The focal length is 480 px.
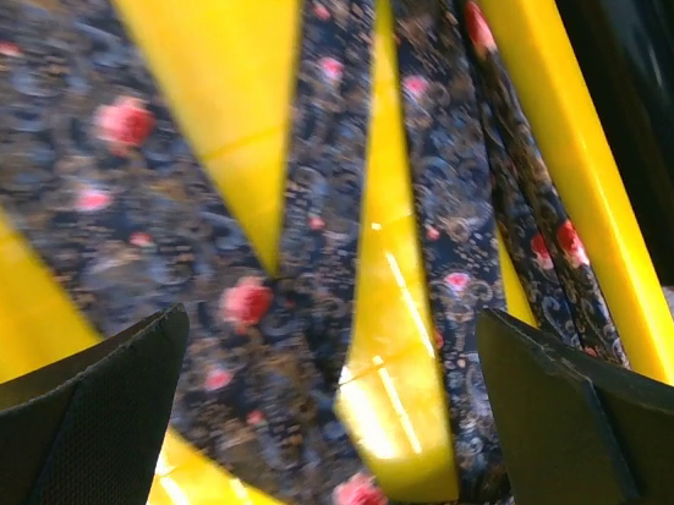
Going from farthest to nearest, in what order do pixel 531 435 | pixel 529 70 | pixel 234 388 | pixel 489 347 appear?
pixel 234 388
pixel 529 70
pixel 489 347
pixel 531 435

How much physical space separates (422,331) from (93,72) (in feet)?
0.56

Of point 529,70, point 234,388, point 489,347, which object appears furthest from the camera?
point 234,388

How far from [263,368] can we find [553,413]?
0.12m

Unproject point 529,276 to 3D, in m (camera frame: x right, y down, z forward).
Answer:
(0.084, 0.011, 0.209)

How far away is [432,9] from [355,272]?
110mm

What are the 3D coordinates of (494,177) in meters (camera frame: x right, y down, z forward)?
(0.067, -0.031, 0.201)

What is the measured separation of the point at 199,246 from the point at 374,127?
8.7cm

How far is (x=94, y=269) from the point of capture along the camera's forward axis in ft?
0.61

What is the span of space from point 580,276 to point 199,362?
151 millimetres

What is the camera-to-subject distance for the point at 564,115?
0.16 m

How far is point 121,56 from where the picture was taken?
0.613 feet

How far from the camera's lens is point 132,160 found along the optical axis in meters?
0.19

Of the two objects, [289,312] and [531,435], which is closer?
[531,435]

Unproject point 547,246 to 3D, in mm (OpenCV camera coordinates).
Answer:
(86, -2, 195)

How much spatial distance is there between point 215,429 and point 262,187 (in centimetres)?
9.9

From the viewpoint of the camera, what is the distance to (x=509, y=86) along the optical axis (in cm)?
17.2

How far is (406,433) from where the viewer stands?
0.692ft

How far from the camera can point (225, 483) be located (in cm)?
19.8

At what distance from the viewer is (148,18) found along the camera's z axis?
0.19m

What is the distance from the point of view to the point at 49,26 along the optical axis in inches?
7.16

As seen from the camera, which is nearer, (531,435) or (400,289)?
(531,435)

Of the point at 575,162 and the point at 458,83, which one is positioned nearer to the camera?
the point at 575,162
